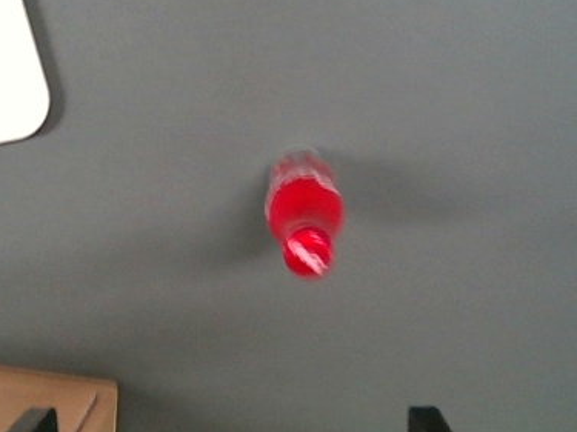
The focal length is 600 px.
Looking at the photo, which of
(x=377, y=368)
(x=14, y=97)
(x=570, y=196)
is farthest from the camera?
(x=377, y=368)

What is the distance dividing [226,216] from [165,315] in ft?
0.36

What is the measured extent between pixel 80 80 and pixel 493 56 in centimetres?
32.0

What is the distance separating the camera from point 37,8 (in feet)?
1.45

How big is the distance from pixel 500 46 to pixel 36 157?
1.238 ft

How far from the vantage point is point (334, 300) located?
521 millimetres

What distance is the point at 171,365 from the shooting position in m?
0.54

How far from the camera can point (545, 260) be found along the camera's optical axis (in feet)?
1.68

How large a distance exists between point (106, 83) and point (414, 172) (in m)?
0.26

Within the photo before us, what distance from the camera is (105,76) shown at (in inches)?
18.03

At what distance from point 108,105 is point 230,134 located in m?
0.10

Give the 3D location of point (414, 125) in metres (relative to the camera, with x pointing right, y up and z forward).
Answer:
(0.099, 0.072, 0.474)

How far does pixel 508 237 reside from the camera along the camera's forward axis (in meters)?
0.50

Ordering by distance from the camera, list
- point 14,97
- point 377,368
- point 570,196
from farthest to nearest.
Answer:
point 377,368 → point 570,196 → point 14,97

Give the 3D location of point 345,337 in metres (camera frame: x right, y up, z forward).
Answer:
(0.050, -0.109, 0.532)

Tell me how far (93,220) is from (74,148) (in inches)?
2.47

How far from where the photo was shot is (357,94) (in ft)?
1.53

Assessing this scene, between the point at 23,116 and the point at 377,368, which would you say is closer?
the point at 23,116

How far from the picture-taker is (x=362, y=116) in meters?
0.47

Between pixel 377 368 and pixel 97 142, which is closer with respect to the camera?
pixel 97 142

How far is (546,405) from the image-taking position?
558 mm

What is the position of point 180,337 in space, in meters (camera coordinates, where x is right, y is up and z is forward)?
(-0.097, -0.109, 0.530)

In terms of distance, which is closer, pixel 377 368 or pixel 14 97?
pixel 14 97
